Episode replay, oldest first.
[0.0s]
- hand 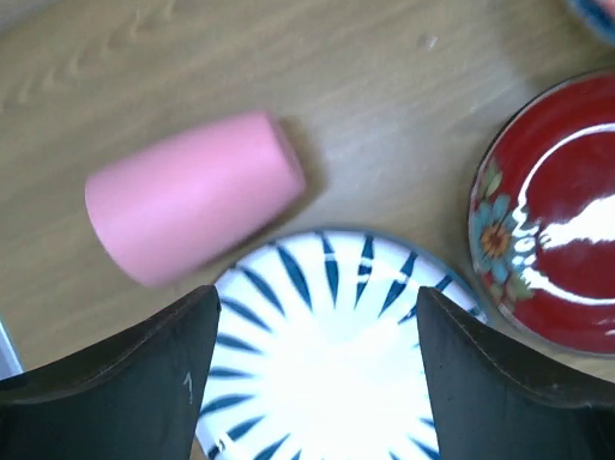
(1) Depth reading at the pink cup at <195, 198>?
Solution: 9.8 in
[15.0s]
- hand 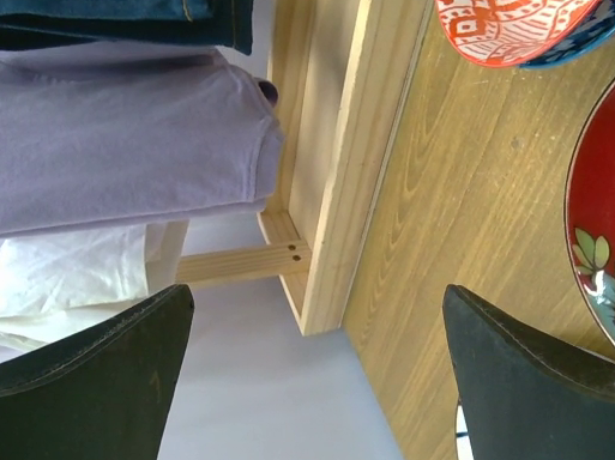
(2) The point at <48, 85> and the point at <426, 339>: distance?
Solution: 15.4 in
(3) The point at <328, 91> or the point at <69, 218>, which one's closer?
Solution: the point at <69, 218>
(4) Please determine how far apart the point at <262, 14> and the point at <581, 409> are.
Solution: 23.0 in
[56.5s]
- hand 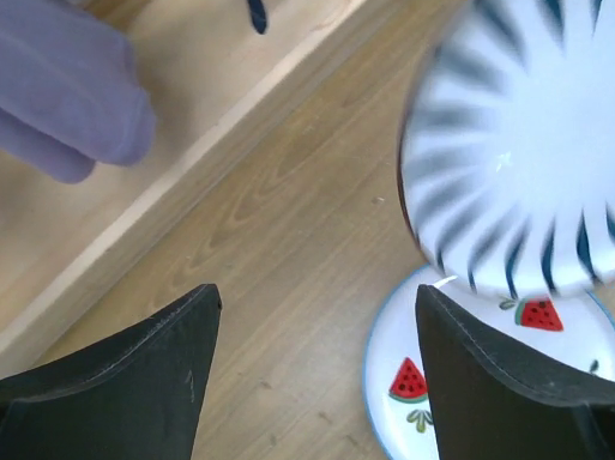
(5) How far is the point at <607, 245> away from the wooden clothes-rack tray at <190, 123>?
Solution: 15.4 in
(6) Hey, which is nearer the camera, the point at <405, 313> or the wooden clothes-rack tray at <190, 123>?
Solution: the point at <405, 313>
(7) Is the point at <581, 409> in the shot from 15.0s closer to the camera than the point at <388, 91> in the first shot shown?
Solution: yes
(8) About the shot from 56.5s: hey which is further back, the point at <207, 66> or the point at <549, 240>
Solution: the point at <207, 66>
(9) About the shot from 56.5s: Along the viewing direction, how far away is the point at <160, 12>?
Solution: 21.0 in
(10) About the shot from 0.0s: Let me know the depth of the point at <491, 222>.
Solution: 10.3 in
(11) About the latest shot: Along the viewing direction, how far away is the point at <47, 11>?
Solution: 12.7 in
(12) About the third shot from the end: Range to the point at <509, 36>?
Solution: 10.6 in
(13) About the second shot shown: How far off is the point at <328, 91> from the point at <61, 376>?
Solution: 19.5 in
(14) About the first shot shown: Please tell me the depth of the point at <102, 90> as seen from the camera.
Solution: 13.0 in
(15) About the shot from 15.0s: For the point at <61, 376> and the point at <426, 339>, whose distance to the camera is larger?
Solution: the point at <426, 339>
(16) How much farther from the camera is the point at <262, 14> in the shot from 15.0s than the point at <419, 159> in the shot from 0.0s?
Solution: 10.9 in
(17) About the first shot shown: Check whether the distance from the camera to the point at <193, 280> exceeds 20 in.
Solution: no
